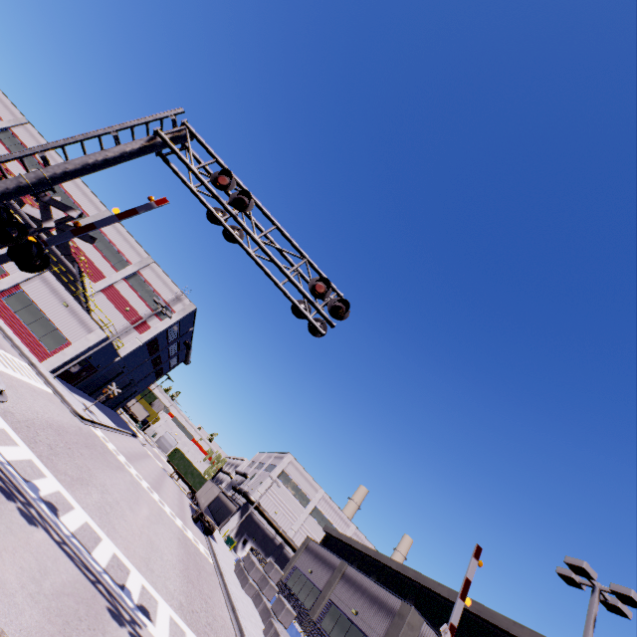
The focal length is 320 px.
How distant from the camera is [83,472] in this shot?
47.7 ft

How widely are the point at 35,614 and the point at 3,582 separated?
813 millimetres

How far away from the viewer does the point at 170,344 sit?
149 ft

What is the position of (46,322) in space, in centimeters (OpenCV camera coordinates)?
(-2338, 38, 2736)

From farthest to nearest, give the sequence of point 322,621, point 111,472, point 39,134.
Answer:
1. point 39,134
2. point 322,621
3. point 111,472

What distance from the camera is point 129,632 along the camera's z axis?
789cm

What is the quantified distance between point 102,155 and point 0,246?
3.50 metres

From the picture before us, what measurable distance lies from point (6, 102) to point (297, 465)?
65262 millimetres

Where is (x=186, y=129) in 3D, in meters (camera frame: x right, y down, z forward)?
(-4.03, -5.76, 9.73)

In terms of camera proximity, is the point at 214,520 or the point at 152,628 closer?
the point at 152,628

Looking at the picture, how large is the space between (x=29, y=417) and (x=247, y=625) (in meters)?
15.7

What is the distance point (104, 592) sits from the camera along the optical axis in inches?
325

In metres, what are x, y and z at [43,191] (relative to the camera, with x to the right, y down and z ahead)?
(-7.09, -3.27, 8.21)

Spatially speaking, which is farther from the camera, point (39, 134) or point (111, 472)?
point (39, 134)

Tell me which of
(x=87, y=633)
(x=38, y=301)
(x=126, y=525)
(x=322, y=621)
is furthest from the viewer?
(x=38, y=301)

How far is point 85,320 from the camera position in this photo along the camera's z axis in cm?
2841

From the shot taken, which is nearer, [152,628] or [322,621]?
[152,628]

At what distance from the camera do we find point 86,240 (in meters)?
9.27

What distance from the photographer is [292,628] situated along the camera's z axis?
68.7 feet

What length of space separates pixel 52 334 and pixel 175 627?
86.0 feet

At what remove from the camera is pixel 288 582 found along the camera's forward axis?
28.8m

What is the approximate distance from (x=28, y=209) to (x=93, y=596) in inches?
404

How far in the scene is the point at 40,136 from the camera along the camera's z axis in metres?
40.8
